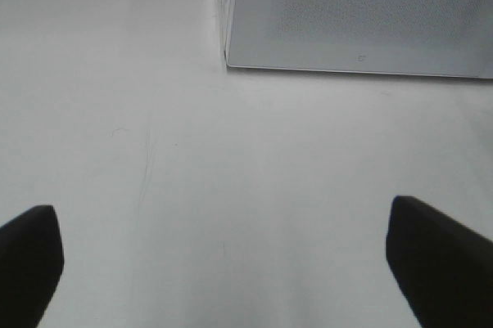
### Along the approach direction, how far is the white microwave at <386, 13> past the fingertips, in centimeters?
Roughly 39.1 centimeters ahead of the tips.

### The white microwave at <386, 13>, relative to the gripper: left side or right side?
Easy: right.

